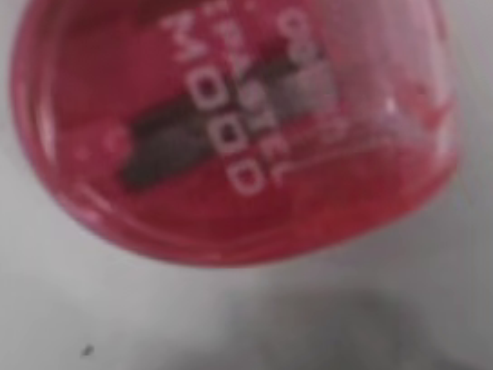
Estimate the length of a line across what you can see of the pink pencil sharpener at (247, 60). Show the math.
Physical size: about 4.2 cm
Opposite edges: (10, 86), (446, 40)
Apparent size = sqrt((446 - 10)^2 + (86 - 40)^2) = 438 px
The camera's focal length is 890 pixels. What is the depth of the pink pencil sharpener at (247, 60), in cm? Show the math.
Distance from the camera = focal length * physical size / apparent size = 890 * 4.2 / 438 = 8.5 cm
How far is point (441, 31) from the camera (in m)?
0.09
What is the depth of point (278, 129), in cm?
8.4
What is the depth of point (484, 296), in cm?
11.5
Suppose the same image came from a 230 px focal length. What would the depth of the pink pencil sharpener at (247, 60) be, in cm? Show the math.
Distance from the camera = focal length * physical size / apparent size = 230 * 4.2 / 438 = 2.2 cm
